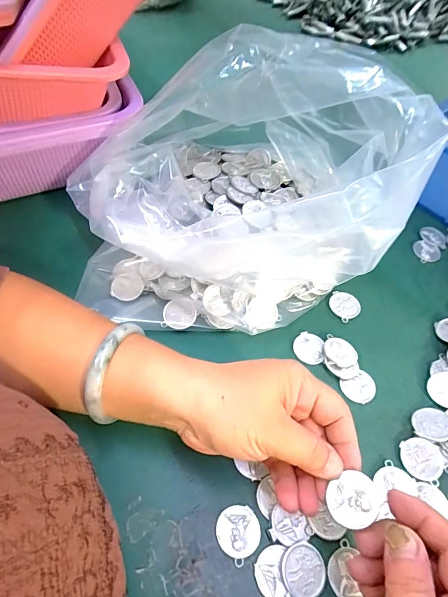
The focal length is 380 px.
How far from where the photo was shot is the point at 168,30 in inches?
26.26

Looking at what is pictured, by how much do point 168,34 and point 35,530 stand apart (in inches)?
30.29

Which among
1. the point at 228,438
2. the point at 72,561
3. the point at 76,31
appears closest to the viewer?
the point at 72,561

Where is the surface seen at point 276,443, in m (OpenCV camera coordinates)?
(0.030, 0.081, 0.215)

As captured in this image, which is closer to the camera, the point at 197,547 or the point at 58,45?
the point at 197,547

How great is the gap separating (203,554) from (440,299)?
0.319m

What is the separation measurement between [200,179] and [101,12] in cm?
16.4

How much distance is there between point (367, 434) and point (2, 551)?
253 mm

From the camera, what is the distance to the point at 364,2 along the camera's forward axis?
71.9cm

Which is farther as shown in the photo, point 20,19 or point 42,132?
point 42,132

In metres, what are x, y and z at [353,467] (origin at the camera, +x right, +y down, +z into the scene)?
(0.077, 0.101, 0.230)

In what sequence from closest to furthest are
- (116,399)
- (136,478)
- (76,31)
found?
(116,399) → (136,478) → (76,31)

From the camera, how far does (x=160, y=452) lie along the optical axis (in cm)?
28.1

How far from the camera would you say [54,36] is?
304 mm

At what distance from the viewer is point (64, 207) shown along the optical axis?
40.0 centimetres

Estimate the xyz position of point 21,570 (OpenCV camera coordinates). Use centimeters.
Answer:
(-8.2, 11.0, 15.4)

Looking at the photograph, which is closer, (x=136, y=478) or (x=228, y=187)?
(x=136, y=478)

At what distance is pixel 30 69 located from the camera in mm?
289

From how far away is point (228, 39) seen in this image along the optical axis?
30.2 centimetres

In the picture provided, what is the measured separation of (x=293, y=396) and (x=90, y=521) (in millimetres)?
129

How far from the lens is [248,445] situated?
0.214 meters

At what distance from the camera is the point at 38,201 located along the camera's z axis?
16.11 inches

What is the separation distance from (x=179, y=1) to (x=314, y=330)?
2.610ft
